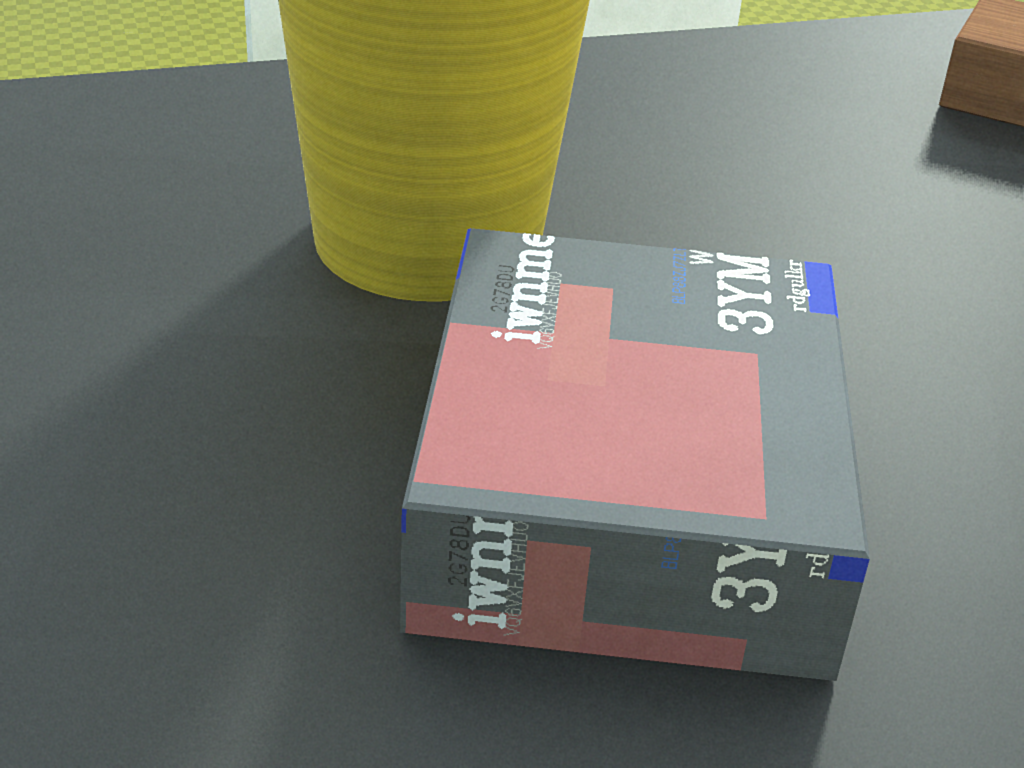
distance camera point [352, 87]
0.297 m
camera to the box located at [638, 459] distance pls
0.245 m
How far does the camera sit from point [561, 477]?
0.240 m
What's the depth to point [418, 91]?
0.293 m
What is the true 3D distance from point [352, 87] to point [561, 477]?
0.101 m
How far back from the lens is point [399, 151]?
0.303 m
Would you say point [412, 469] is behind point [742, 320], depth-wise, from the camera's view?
nope
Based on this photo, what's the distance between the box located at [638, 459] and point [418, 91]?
0.093 m
